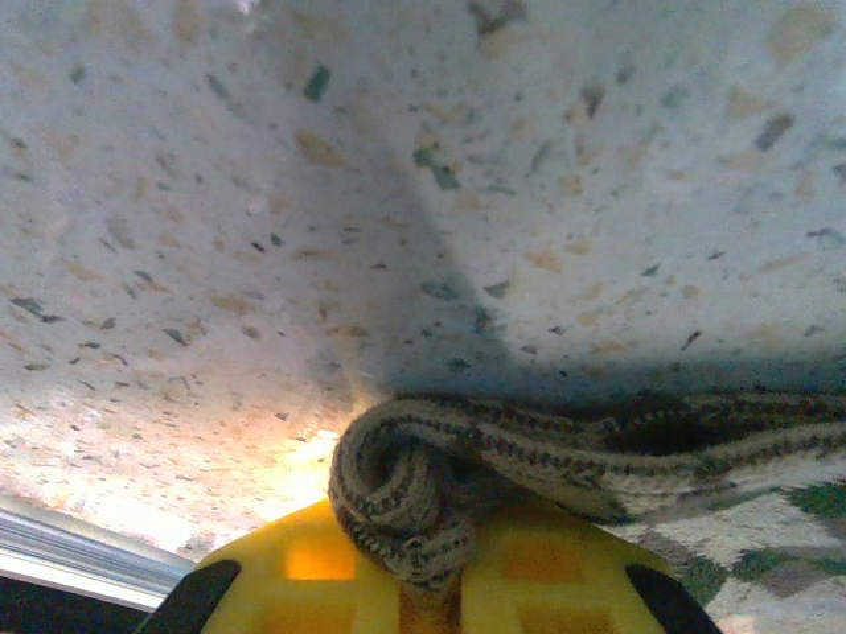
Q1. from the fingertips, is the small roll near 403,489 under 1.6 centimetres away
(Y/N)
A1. N

